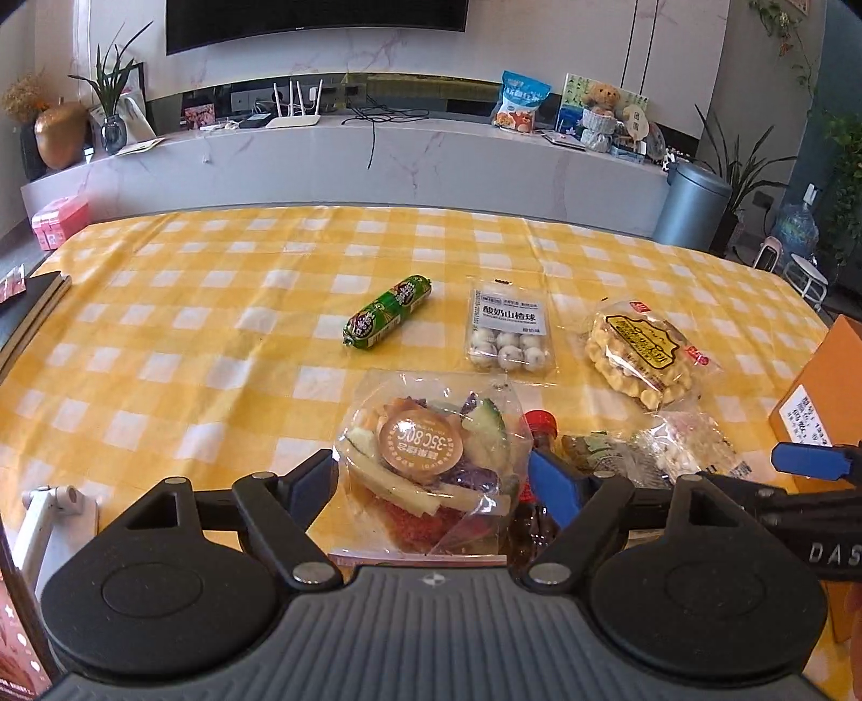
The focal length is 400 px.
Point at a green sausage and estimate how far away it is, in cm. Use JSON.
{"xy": [388, 311], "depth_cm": 26.8}
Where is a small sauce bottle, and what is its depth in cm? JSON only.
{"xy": [533, 528], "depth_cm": 16.3}
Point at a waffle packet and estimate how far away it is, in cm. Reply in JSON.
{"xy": [638, 345], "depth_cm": 25.0}
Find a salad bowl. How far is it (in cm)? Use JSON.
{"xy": [429, 467], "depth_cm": 13.9}
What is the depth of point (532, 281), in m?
0.347
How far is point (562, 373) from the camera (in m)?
0.267
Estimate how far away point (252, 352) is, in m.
0.254
